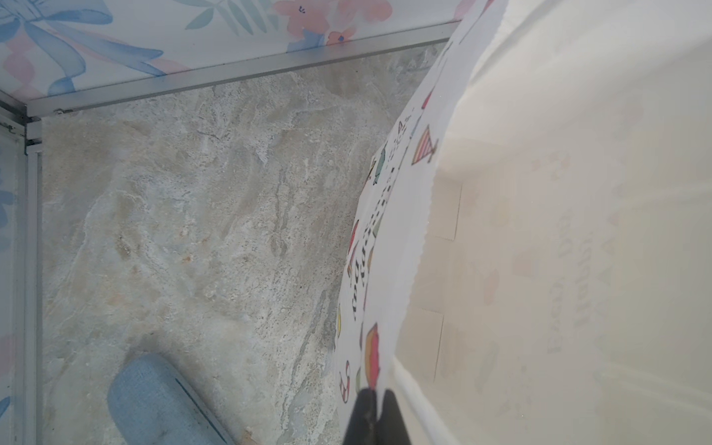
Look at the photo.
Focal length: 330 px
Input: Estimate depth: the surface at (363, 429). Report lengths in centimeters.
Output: 7 cm
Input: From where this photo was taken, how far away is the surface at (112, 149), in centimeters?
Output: 41 cm
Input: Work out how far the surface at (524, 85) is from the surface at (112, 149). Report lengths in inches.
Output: 18 in
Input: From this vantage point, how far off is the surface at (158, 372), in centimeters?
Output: 33 cm
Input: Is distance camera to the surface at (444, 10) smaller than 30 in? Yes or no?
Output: Yes
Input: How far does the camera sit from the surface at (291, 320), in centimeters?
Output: 37 cm
